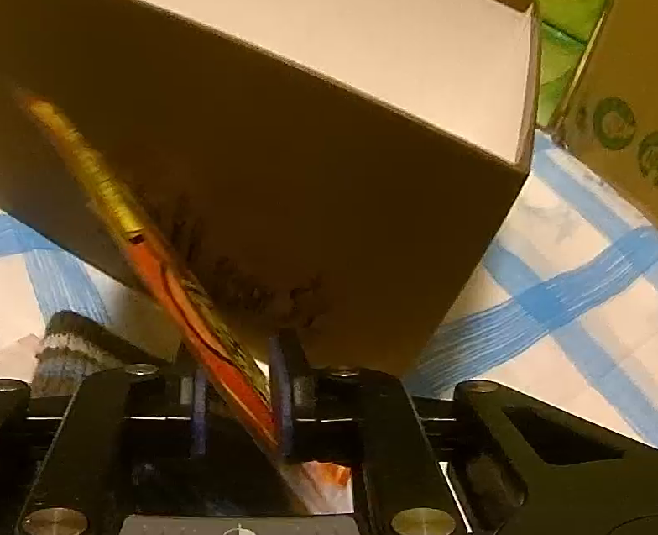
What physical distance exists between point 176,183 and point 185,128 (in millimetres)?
22

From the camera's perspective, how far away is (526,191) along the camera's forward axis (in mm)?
400

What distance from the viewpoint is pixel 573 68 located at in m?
0.462

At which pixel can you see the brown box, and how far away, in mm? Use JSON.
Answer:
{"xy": [155, 81], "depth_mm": 184}

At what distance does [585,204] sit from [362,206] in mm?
280

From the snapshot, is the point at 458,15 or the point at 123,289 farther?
the point at 458,15

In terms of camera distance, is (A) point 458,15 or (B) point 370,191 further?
(A) point 458,15

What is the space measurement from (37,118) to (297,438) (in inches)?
6.37

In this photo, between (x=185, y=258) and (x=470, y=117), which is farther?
(x=470, y=117)

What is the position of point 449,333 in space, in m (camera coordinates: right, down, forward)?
(0.055, 0.031, 0.284)

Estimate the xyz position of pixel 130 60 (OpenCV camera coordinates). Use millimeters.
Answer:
(-62, -65, 183)

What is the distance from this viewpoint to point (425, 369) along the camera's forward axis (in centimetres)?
26.3

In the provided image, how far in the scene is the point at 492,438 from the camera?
0.081 metres

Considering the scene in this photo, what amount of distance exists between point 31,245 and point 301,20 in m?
0.251

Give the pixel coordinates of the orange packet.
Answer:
[148, 249]

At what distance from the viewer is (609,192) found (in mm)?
433

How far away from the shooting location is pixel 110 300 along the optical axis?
236 mm

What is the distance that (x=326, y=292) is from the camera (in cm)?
21.0

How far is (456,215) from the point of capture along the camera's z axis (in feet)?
0.583
